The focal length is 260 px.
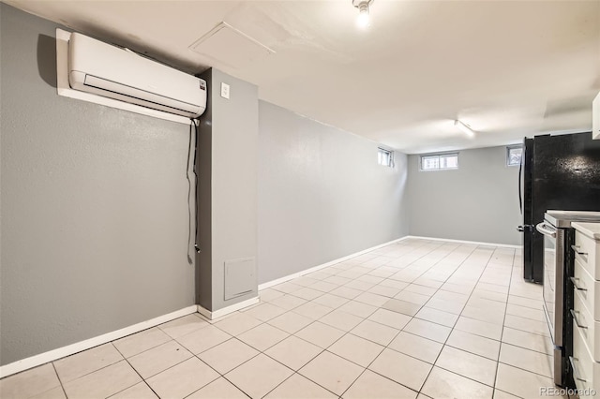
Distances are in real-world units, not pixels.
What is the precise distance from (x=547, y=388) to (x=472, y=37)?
244 centimetres

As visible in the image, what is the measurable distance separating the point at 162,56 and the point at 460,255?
5943 mm

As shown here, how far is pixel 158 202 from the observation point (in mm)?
2371

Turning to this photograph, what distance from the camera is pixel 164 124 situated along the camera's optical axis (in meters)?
2.41

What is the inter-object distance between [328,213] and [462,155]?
4420 millimetres

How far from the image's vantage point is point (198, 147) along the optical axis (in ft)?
8.66

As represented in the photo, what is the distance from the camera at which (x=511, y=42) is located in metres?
2.02

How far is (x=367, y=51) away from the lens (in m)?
2.15

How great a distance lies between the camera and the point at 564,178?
3.19 meters

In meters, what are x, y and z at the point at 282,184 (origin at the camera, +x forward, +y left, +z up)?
(3.56, 0.24, 0.21)

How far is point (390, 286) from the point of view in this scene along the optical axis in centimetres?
348

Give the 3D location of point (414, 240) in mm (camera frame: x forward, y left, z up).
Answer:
(7062, -3149, -1118)

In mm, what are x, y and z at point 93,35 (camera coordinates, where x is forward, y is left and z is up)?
(2012, 1615, 1285)

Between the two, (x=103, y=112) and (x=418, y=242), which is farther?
(x=418, y=242)

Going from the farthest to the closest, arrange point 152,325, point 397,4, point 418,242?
point 418,242, point 152,325, point 397,4

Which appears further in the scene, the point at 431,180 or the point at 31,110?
the point at 431,180

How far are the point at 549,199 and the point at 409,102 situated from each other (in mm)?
2184

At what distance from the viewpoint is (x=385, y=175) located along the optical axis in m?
6.31

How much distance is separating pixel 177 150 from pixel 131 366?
5.86 feet

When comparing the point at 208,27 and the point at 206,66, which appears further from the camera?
the point at 206,66

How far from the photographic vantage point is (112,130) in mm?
2107

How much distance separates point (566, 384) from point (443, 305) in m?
1.25

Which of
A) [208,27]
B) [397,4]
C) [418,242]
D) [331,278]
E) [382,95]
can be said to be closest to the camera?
[397,4]
